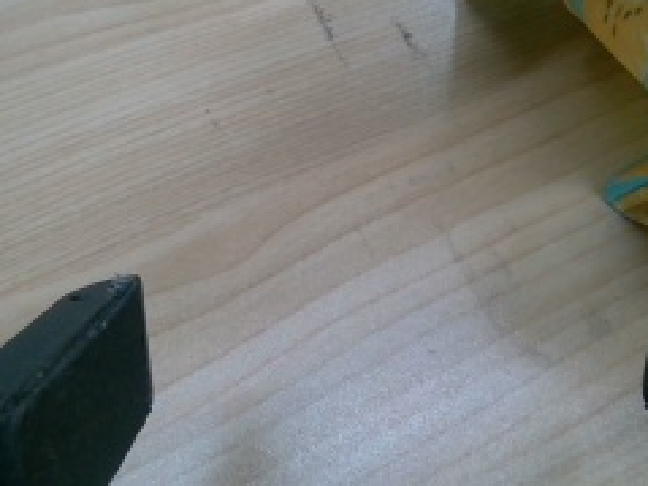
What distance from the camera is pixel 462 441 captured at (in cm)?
12.3

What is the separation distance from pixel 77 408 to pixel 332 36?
0.141m

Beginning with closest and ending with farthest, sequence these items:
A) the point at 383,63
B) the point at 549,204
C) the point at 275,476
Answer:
the point at 275,476 → the point at 549,204 → the point at 383,63

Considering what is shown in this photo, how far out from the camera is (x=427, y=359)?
132 millimetres

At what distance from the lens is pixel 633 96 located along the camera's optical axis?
162 millimetres

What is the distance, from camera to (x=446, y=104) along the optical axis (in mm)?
165

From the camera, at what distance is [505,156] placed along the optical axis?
0.511 feet

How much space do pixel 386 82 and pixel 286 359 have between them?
0.281 ft

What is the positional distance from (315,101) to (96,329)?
109 mm

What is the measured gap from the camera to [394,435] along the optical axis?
0.125 meters

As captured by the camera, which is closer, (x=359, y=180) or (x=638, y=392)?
(x=638, y=392)

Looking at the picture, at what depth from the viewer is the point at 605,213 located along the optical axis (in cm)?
14.6

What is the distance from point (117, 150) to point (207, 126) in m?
0.026

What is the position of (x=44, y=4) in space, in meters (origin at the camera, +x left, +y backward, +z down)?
(0.093, -0.200, -0.080)

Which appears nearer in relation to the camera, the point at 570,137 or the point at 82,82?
the point at 570,137

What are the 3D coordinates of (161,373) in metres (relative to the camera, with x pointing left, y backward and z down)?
(0.038, -0.136, 0.030)

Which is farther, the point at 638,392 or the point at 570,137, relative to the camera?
the point at 570,137

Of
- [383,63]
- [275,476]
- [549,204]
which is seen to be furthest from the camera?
[383,63]

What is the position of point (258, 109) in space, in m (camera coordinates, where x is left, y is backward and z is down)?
(0.019, -0.170, -0.038)

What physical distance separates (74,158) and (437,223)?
0.103 meters

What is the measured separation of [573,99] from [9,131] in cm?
16.2

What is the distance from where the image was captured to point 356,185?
0.155 metres

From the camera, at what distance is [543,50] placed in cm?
17.2
